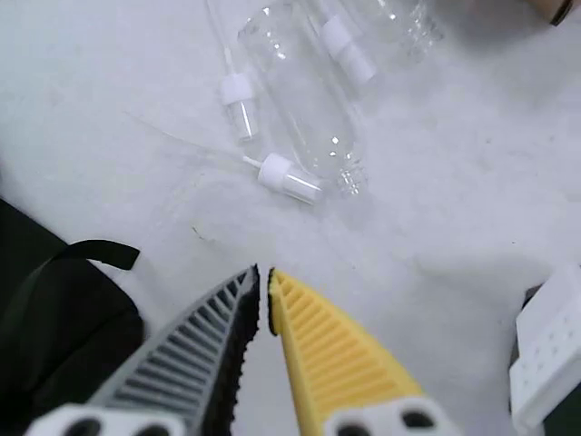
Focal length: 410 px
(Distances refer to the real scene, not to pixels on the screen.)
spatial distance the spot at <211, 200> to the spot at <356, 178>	4.8 inches.
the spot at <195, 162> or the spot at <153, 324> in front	The spot at <195, 162>.
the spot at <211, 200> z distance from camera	12.7 inches.
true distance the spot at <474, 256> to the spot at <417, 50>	4.8 inches.
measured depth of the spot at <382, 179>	10.1 inches.
